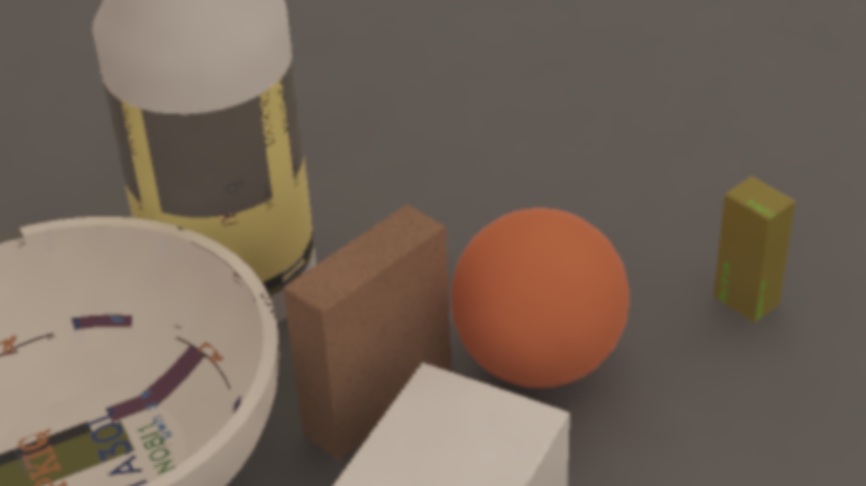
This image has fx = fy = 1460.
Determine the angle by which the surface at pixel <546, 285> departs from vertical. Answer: 51°.
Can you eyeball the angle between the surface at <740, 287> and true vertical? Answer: 0°.
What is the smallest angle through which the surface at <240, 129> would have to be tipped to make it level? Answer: 90°.
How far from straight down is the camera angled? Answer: 49°.
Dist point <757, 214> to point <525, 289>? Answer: 4 inches.
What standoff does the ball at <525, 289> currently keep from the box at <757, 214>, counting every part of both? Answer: 2 inches.
